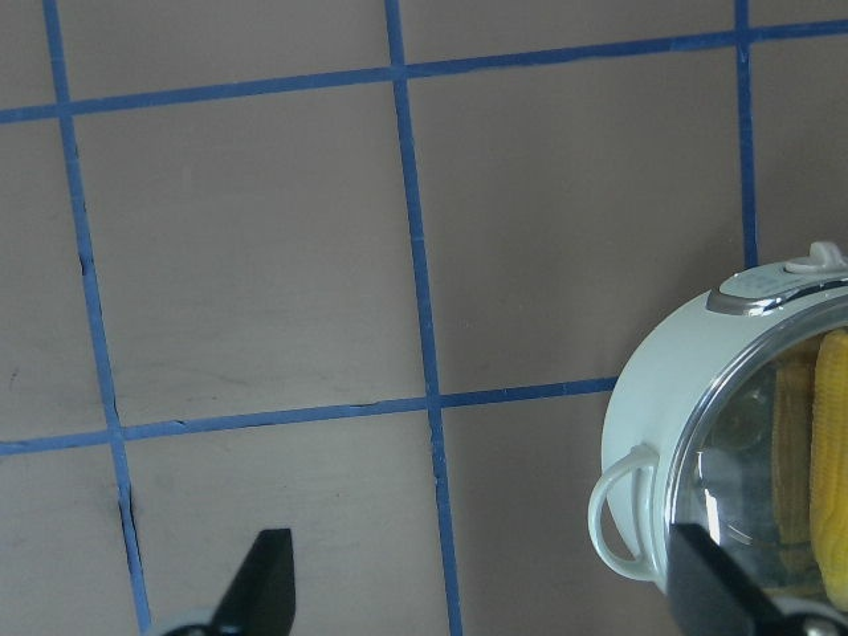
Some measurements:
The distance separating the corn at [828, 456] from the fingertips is 12.8 inches.
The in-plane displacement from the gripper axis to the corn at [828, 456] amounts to 9.4 inches to the right and 2.0 inches down.
